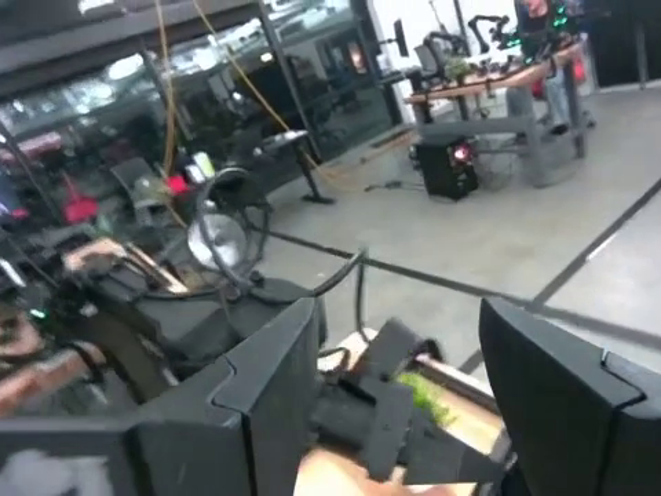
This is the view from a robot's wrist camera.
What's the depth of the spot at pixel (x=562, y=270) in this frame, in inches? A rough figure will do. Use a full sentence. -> The spot at pixel (x=562, y=270) lies at roughly 90 in from the camera.
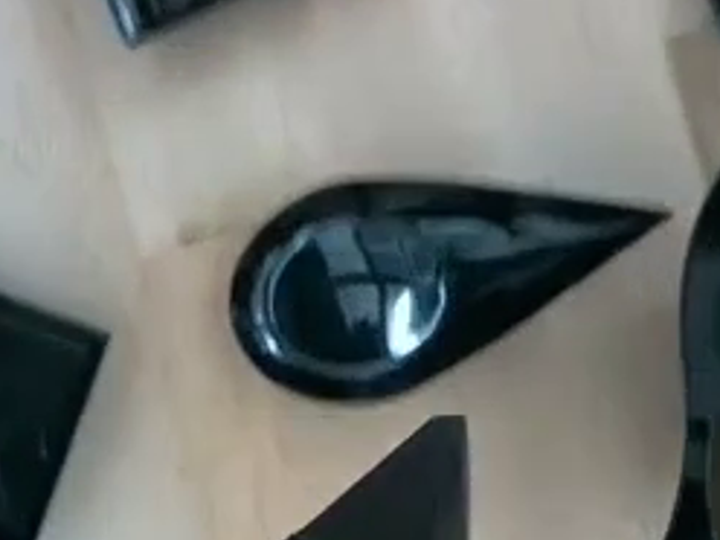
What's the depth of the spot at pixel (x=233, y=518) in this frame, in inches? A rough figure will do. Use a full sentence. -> The spot at pixel (x=233, y=518) lies at roughly 9 in from the camera.
